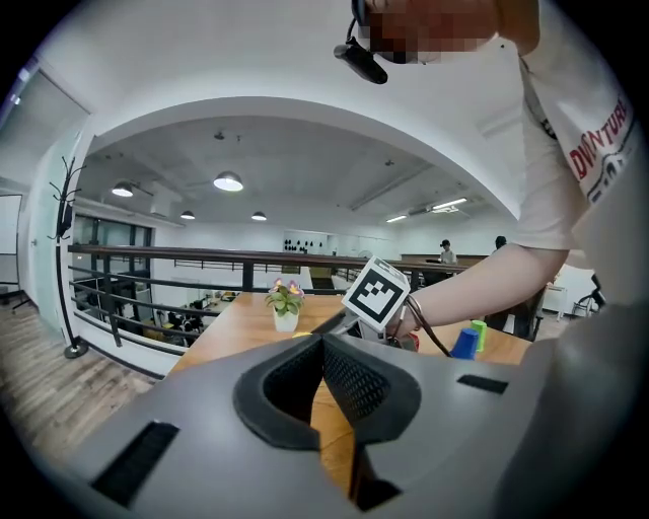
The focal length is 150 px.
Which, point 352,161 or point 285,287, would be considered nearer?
point 285,287

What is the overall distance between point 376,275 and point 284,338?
1.020 feet

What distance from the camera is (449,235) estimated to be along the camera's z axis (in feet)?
12.62

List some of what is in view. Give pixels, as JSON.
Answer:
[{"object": "green cup", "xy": [480, 328]}]

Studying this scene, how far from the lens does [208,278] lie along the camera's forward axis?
4880 mm

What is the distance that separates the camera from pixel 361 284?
19.1cm

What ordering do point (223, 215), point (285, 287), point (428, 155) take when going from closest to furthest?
point (285, 287) < point (428, 155) < point (223, 215)

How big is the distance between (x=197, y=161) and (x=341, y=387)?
15.992 ft

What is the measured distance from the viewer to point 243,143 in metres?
2.53

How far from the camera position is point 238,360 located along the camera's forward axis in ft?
0.22

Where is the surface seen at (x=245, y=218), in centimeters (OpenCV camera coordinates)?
(-277.3, -155.3, 515.0)

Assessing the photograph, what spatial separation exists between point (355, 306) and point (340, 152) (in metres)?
3.63

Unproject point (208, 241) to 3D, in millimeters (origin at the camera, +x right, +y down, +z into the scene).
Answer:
(-4225, -712, 4920)

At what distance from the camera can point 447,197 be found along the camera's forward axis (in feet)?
11.61

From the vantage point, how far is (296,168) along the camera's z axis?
140.61 inches

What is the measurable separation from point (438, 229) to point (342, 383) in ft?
18.52

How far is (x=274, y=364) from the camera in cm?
6.6
